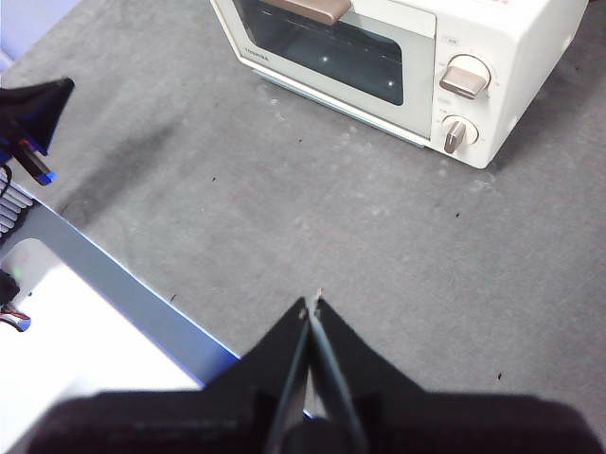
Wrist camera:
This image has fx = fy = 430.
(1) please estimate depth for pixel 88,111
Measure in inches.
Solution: 25.8 inches
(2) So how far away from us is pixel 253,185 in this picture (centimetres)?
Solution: 53.5 centimetres
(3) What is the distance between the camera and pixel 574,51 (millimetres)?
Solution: 522 millimetres
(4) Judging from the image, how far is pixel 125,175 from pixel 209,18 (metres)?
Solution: 0.301 metres
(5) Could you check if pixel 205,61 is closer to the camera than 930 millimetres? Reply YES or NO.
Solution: YES
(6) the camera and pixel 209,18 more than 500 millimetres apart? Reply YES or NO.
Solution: YES
